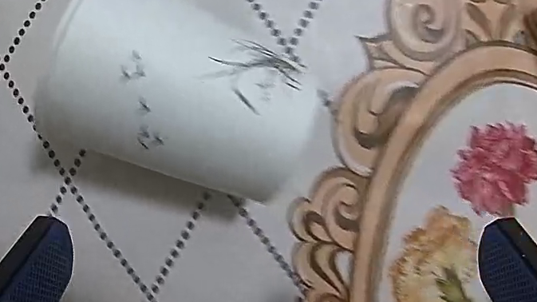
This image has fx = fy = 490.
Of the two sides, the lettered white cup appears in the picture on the left.
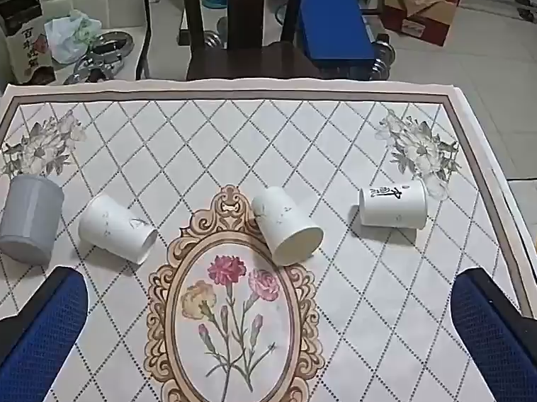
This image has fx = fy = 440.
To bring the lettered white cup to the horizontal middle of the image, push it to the left.
